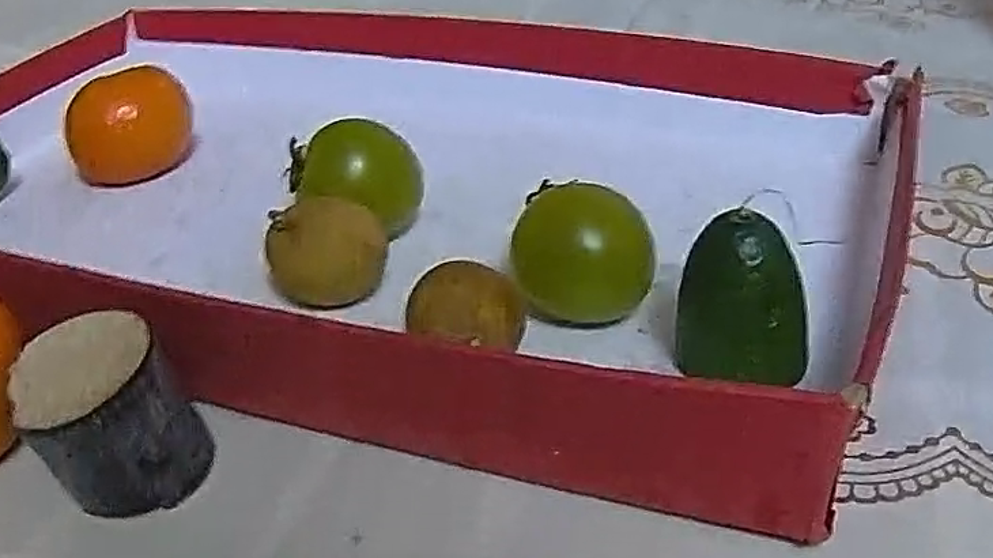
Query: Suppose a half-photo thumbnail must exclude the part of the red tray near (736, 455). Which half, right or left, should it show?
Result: Left
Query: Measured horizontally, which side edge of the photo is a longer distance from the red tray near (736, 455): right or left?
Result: Left
